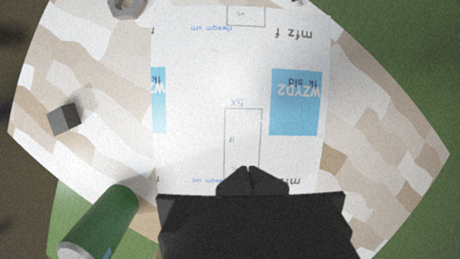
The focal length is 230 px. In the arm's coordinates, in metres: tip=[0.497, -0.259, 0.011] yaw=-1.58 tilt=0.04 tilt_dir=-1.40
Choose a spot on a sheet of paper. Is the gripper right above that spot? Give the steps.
Sheet of paper: at (238, 95)
Spot straight below the gripper: (239, 134)
Error right in the picture ≈ -0.001 m
Error up in the picture ≈ 0.045 m
Picture right, in the arm's axes = (cos(yaw), sin(yaw)) = (cos(-1.58), sin(-1.58)) = (-0.009, -1.000)
Picture up, in the arm's axes = (-sin(yaw), cos(yaw)) = (1.000, -0.009)
Move = error right × picture right + error up × picture up = -0.001 × (-0.009, -1.000) + 0.045 × (1.000, -0.009) = (0.045, 0.001) m
New position = tip + move = (0.497, -0.259) + (0.045, 0.001) = (0.542, -0.258) m
Length of the move = √(0.045² + 0.001²) = 0.045 m
Lined up (within 0.02 m)? 0.045 ≥ 0.02, so no
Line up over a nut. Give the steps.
Nut: at (129, 13)
Spot straight below the gripper: (239, 134)
Error right in the picture ≈ -0.119 m
Error up in the picture ≈ 0.143 m
Picture right, in the arm's axes = (cos(yaw), sin(yaw)) = (cos(-1.58), sin(-1.58)) = (-0.009, -1.000)
Picture up, in the arm's axes = (-sin(yaw), cos(yaw)) = (1.000, -0.009)
Move = error right × picture right + error up × picture up = -0.119 × (-0.009, -1.000) + 0.143 × (1.000, -0.009) = (0.144, 0.118) m
New position = tip + move = (0.497, -0.259) + (0.144, 0.118) = (0.641, -0.141) m
Length of the move = √(0.144² + 0.118²) = 0.186 m
Lined up before moving (within 0.02 m)? 0.186 ≥ 0.02, so no
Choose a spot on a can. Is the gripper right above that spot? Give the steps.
Can: at (100, 226)
Spot straight below the gripper: (239, 134)
Error right in the picture ≈ -0.147 m
Error up in the picture ≈ -0.071 m
Picture right, in the arm's axes = (cos(yaw), sin(yaw)) = (cos(-1.58), sin(-1.58)) = (-0.009, -1.000)
Picture up, in the arm's axes = (-sin(yaw), cos(yaw)) = (1.000, -0.009)
Move = error right × picture right + error up × picture up = -0.147 × (-0.009, -1.000) + (-0.071) × (1.000, -0.009) = (-0.070, 0.148) m
New position = tip + move = (0.497, -0.259) + (-0.070, 0.148) = (0.427, -0.111) m
Length of the move = √((-0.070)² + 0.148²) = 0.164 m
Lined up (within 0.02 m)? 0.164 ≥ 0.02, so no
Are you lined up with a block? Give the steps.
Block: at (63, 119)
Spot straight below the gripper: (239, 134)
Error right in the picture ≈ -0.213 m
Error up in the picture ≈ 0.030 m
Picture right, in the arm's axes = (cos(yaw), sin(yaw)) = (cos(-1.58), sin(-1.58)) = (-0.009, -1.000)
Picture up, in the arm's axes = (-sin(yaw), cos(yaw)) = (1.000, -0.009)
Move = error right × picture right + error up × picture up = -0.213 × (-0.009, -1.000) + 0.030 × (1.000, -0.009) = (0.032, 0.213) m
New position = tip + move = (0.497, -0.259) + (0.032, 0.213) = (0.529, -0.046) m
Length of the move = √(0.032² + 0.213²) = 0.215 m
Lined up (within 0.02 m)? 0.215 ≥ 0.02, so no
